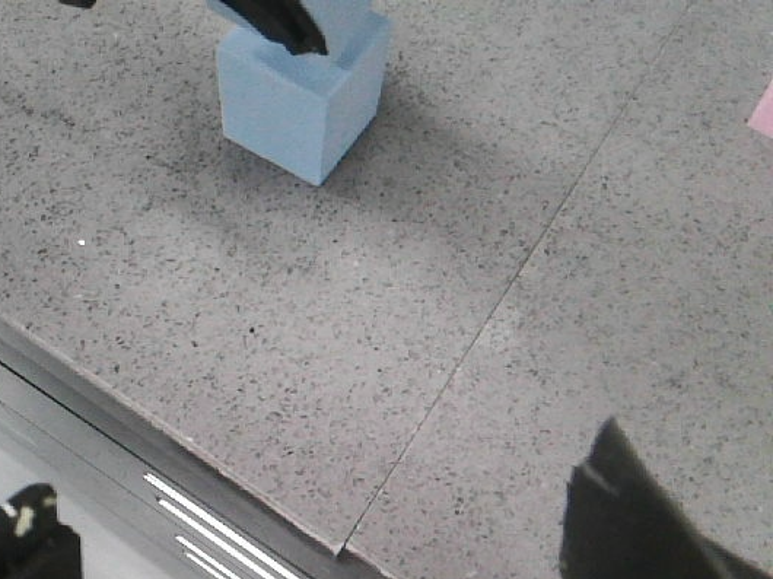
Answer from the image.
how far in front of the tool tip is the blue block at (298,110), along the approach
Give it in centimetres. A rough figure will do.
About 24 cm
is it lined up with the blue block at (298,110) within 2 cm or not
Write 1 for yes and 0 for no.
0
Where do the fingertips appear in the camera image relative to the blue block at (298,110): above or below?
Below
